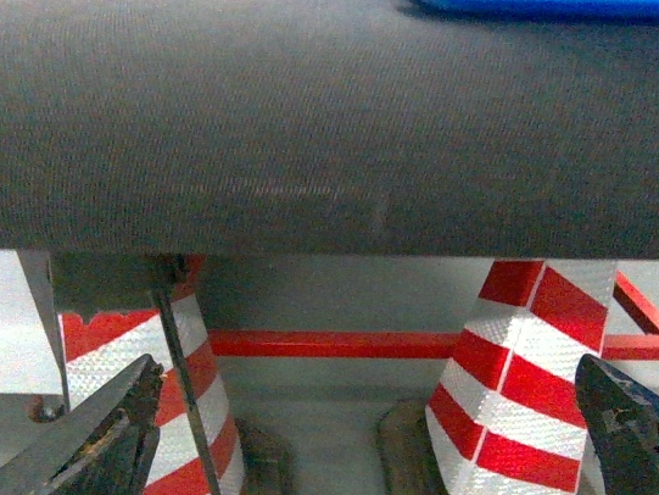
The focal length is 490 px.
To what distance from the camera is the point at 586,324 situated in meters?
0.624

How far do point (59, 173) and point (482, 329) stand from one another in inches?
26.00

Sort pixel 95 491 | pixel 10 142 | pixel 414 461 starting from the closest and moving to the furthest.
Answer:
1. pixel 95 491
2. pixel 10 142
3. pixel 414 461

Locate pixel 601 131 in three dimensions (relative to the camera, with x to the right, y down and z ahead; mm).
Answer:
(90, -39, 164)

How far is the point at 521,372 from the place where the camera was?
2.122 ft

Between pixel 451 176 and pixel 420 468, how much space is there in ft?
2.847

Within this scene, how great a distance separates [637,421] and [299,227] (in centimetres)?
10.8

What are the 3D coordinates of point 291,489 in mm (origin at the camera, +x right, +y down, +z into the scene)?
(-69, 441, 877)

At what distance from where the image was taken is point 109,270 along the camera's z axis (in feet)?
1.547

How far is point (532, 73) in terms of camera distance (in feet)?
0.580

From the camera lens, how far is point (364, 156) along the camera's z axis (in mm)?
158

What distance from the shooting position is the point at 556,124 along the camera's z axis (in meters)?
0.163

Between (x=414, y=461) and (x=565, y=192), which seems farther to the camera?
(x=414, y=461)

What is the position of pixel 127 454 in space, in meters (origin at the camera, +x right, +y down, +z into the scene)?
(-0.031, 0.032, 0.075)

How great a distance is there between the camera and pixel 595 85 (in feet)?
0.572

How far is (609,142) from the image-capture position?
6.42 inches

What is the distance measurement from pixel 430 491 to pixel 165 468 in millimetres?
491

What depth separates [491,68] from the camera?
179mm

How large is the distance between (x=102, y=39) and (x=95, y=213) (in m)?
0.080

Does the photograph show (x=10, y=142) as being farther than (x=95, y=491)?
Yes

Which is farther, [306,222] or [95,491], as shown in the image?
[306,222]

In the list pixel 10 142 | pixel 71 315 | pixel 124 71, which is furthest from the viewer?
pixel 71 315
